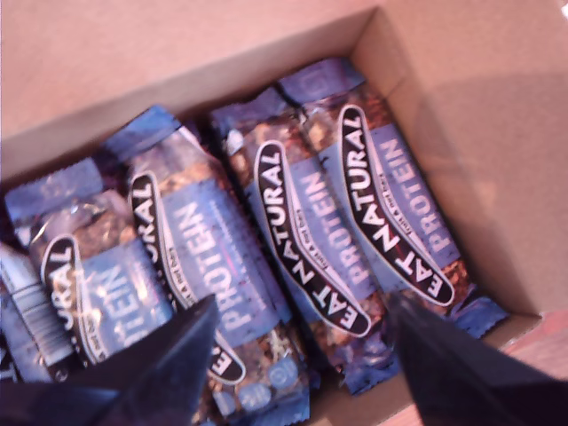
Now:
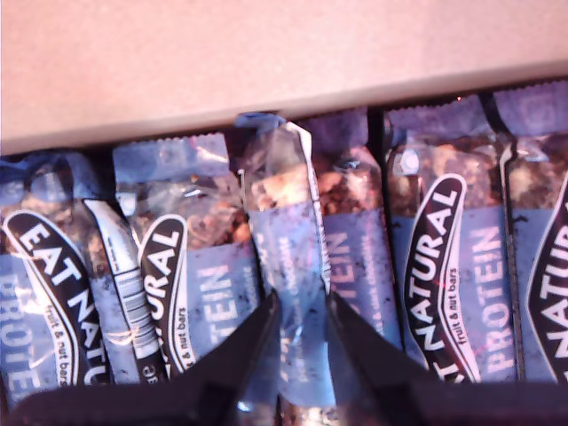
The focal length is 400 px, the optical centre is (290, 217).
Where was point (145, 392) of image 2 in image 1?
on the gripper
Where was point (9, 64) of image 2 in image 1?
out of view
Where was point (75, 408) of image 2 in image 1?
on the gripper
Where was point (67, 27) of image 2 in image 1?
out of view
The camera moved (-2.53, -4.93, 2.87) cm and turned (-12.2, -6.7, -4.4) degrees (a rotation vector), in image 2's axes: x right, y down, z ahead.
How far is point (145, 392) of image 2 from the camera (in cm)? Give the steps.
Match in image 1: it moves with the camera, so can't triangulate
Estimated depth ≈ 5.7 cm
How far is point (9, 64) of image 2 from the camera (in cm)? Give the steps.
Match in image 1: out of view, so can't triangulate
Estimated depth ≈ 9.1 cm
